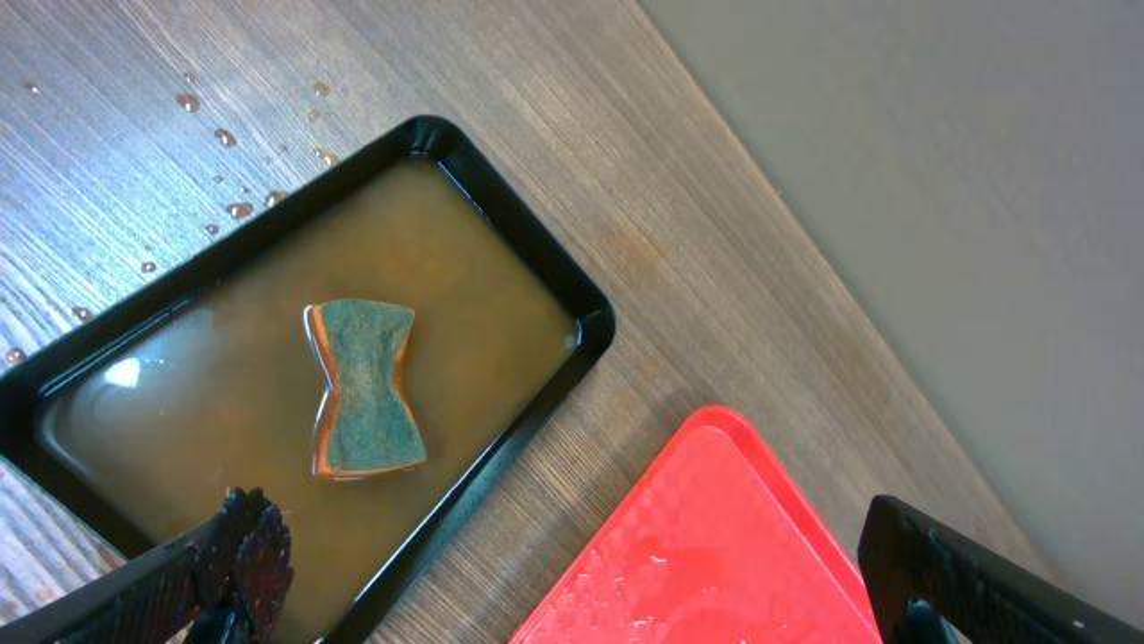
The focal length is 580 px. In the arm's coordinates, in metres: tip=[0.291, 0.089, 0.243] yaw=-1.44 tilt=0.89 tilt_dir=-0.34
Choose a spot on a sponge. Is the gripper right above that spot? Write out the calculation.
Sponge: at (367, 439)
Going straight down, the gripper lands at: (336, 510)
Gap right in the picture ≈ 0.007 m
Gap up in the picture ≈ 0.035 m
Picture right, in the arm's axes = (cos(yaw), sin(yaw)) = (cos(-1.44), sin(-1.44)) = (0.130, -0.991)
Picture up, in the arm's axes = (-sin(yaw), cos(yaw)) = (0.991, 0.130)
Move = gap right × picture right + gap up × picture up = 0.007 × (0.130, -0.991) + 0.035 × (0.991, 0.130) = (0.036, -0.002) m
Target = tip + move = (0.291, 0.089) + (0.036, -0.002) = (0.327, 0.087) m
Length of the move = √(0.036² + (-0.002)²) = 0.036 m
Lined up (within 0.02 m)? 0.036 ≥ 0.02, so no
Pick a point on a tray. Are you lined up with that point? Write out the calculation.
Tray: at (426, 136)
Going straight down, the gripper lands at: (336, 510)
Gap right in the picture ≈ 0.023 m
Gap up in the picture ≈ 0.227 m
Picture right, in the arm's axes = (cos(yaw), sin(yaw)) = (cos(-1.44), sin(-1.44)) = (0.130, -0.991)
Picture up, in the arm's axes = (-sin(yaw), cos(yaw)) = (0.991, 0.130)
Move = gap right × picture right + gap up × picture up = 0.023 × (0.130, -0.991) + 0.227 × (0.991, 0.130) = (0.228, 0.007) m
Target = tip + move = (0.291, 0.089) + (0.228, 0.007) = (0.519, 0.096) m
Length of the move = √(0.228² + 0.007²) = 0.228 m
Lined up (within 0.02 m)? 0.228 ≥ 0.02, so no
